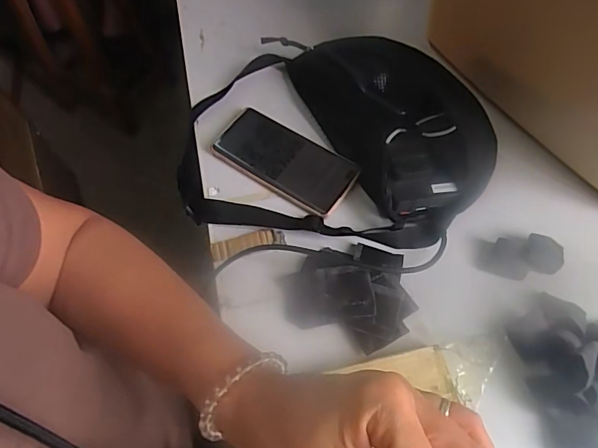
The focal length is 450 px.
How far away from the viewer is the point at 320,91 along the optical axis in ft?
1.791

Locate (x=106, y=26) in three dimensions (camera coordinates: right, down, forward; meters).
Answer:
(-0.640, -0.658, 1.480)

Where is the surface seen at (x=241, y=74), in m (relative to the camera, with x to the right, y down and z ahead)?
(-0.076, -0.196, 0.585)

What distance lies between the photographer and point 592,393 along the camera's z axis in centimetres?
37.8

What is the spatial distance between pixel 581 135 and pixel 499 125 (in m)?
0.082

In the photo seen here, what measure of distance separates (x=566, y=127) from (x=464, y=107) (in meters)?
0.109

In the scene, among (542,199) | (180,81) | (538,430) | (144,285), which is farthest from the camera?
(180,81)

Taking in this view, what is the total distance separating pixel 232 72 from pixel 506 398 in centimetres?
48.5

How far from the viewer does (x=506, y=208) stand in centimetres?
47.6

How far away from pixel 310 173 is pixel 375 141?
8.0 cm

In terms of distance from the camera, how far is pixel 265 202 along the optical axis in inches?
19.20

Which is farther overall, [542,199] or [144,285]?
[542,199]

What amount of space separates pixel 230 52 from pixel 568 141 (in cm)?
43.5

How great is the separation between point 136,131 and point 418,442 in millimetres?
1591

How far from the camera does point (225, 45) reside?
0.623 meters

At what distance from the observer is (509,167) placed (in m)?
0.498

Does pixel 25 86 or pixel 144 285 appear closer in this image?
pixel 144 285

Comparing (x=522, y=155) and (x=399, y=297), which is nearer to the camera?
(x=399, y=297)

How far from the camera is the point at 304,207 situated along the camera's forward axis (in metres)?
0.483

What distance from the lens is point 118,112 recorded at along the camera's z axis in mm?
1577

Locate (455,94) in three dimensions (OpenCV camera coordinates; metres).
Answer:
(0.183, -0.152, 0.521)

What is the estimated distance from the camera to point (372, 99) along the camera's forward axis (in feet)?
1.658

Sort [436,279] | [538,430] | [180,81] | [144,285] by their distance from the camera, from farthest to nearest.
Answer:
[180,81]
[436,279]
[538,430]
[144,285]
